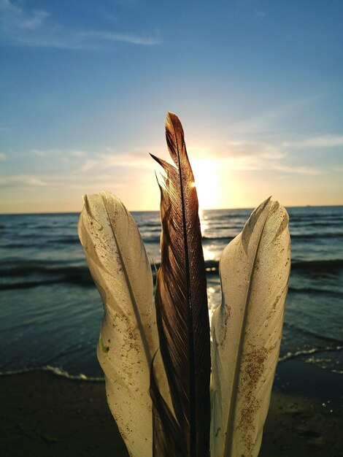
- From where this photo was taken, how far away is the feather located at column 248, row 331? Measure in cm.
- About 23.6 centimetres.
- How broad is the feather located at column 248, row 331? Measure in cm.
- About 3.3 centimetres.
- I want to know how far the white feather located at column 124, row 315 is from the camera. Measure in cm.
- About 23.2 centimetres.
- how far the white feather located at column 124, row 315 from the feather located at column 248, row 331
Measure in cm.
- About 6.2 centimetres.
